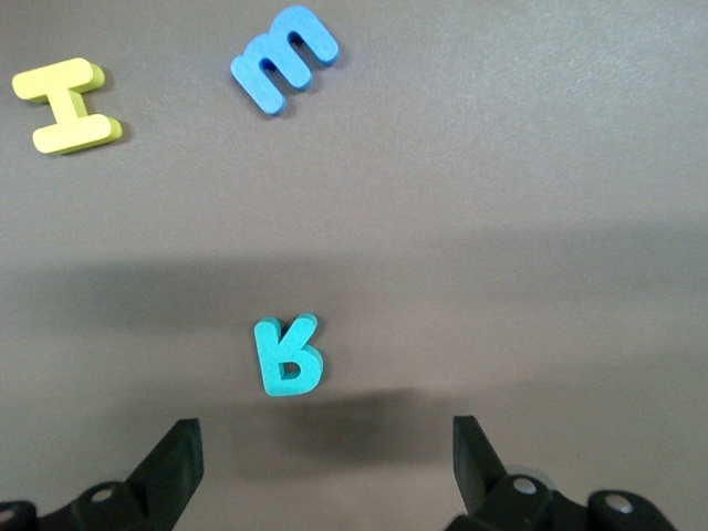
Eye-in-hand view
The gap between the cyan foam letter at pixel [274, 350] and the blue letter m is 77 millimetres.
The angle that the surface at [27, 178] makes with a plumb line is 90°.
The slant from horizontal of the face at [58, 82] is 0°.
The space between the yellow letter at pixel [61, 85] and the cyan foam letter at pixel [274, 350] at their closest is 90 millimetres.
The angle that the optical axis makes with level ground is 79°.
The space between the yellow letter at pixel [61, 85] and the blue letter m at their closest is 49 millimetres.
